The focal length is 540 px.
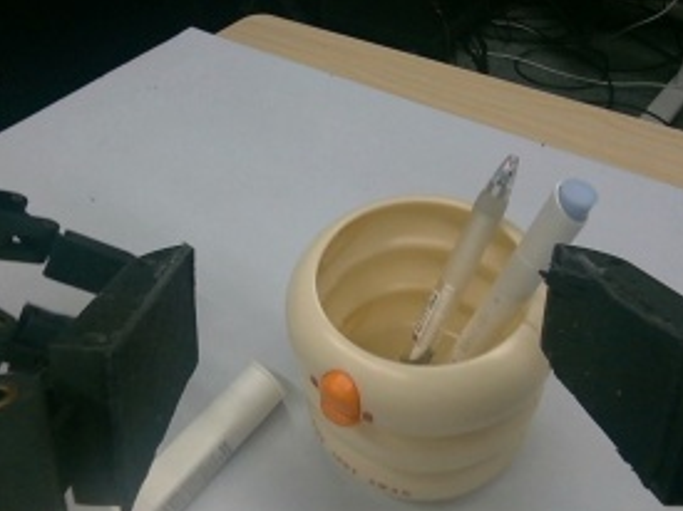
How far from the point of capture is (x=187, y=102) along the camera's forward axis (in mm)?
477

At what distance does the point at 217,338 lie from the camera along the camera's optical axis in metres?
0.303

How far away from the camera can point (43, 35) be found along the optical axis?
95.8 cm

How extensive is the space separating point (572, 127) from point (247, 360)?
0.324m

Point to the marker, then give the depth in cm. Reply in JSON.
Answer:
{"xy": [207, 455], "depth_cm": 23.6}

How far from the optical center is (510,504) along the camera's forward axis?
0.234 m

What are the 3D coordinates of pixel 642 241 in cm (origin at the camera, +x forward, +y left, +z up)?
(32.7, -17.9, 0.8)

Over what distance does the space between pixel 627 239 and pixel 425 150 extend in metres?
0.148

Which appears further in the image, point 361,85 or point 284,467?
point 361,85

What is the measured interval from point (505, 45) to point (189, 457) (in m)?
1.702

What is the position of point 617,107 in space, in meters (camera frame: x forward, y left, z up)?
(1.394, -0.703, 0.378)

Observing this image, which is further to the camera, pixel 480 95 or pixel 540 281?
pixel 480 95

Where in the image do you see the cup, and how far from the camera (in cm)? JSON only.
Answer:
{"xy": [418, 385], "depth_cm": 16.8}

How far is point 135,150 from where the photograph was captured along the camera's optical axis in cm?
43.4

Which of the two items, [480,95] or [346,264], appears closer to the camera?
[346,264]

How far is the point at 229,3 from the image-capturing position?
140.9 cm

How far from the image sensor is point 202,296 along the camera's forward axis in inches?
12.78

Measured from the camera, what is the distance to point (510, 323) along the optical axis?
0.194 metres

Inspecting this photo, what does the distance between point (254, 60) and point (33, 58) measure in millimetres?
664

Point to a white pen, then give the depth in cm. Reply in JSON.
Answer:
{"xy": [527, 269], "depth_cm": 17.3}
